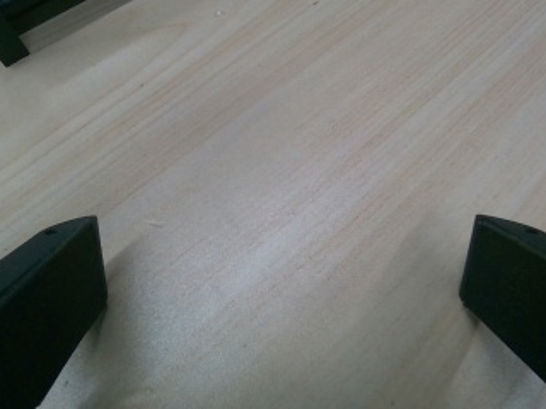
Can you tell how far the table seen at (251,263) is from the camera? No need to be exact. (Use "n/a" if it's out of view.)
138 mm

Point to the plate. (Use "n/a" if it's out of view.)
n/a

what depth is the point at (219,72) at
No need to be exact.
182 mm

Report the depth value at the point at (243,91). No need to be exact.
177 mm

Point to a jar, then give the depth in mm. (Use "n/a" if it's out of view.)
n/a

